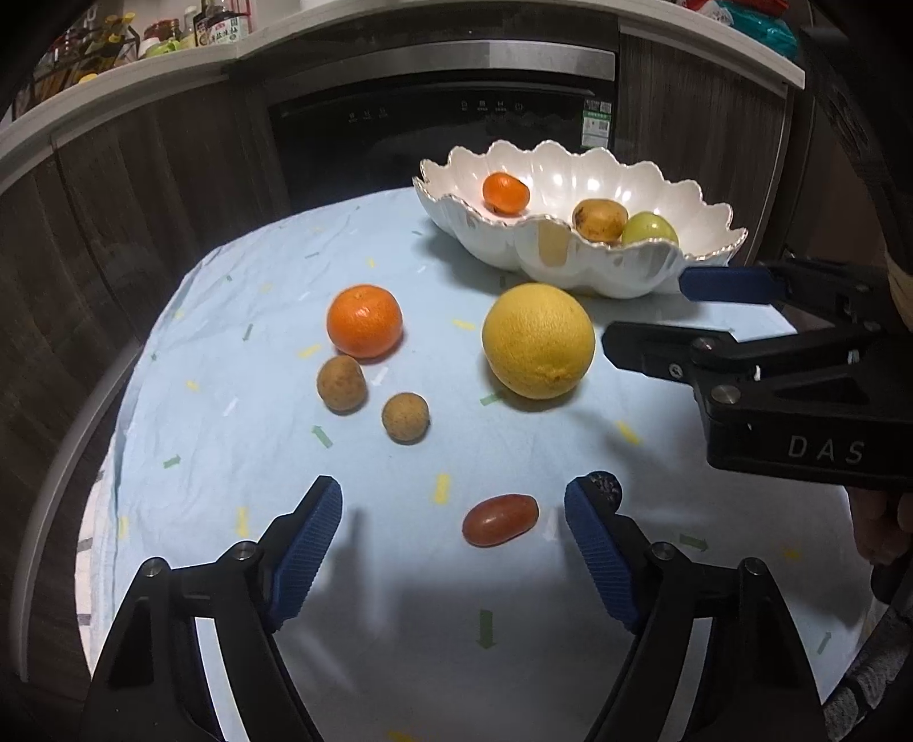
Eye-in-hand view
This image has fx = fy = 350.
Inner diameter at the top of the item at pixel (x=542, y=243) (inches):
10.7
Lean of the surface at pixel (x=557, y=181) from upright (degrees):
47
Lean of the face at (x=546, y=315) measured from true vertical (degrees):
74
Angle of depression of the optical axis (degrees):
47
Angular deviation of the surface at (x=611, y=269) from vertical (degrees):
24
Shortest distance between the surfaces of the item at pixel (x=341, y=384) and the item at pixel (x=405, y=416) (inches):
0.8
